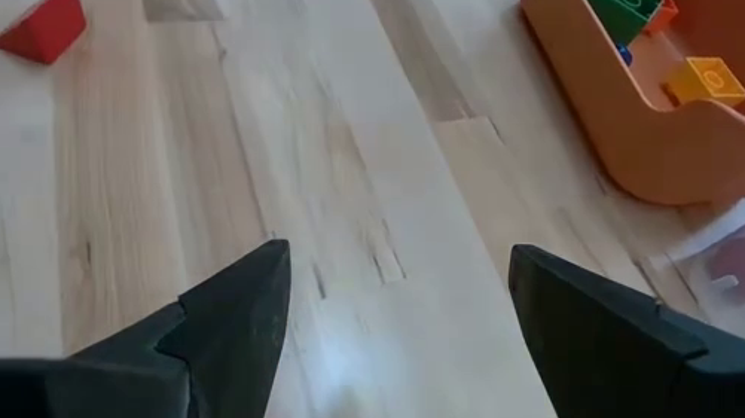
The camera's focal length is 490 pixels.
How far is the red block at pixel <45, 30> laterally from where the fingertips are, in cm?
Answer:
15.0 cm to the left.
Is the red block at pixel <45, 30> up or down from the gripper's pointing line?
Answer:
Up.
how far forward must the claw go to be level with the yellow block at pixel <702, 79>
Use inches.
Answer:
~8.0 in.
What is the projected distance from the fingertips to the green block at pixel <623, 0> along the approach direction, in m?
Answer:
~0.230 m.
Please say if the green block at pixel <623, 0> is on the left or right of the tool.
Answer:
Right.
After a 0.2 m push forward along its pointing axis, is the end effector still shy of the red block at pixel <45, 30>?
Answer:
No.
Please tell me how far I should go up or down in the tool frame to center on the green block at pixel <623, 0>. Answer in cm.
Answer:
5.5 cm up.
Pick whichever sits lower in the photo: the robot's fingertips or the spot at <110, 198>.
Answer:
The robot's fingertips.
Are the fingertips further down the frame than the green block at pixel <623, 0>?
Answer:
Yes.
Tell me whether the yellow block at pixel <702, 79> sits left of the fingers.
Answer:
No.
